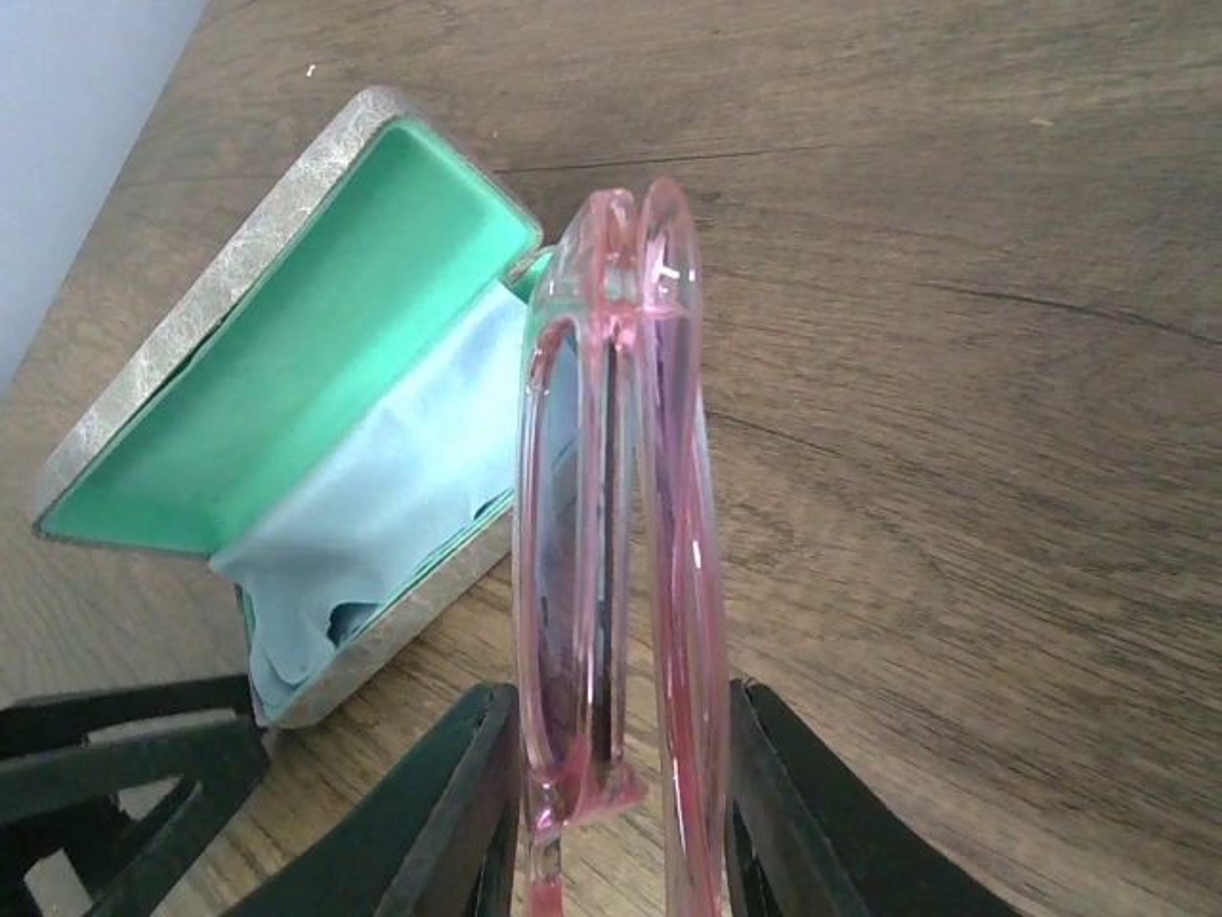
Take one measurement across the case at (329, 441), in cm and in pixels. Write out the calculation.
Actual span: about 15.1 cm
Opposite edges: (219, 573), (524, 211)
Span in the image = sqrt((524 - 219)^2 + (573 - 211)^2) = 473 px
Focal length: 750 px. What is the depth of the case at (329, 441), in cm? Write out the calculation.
Distance = focal length * actual span / span in the image = 750 * 15.1 / 473 = 23.9 cm
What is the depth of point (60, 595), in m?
0.364
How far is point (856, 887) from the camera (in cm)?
5.3
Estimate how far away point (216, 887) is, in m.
0.237
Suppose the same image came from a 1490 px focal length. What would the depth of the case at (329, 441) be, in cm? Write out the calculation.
Distance = focal length * actual span / span in the image = 1490 * 15.1 / 473 = 47.6 cm
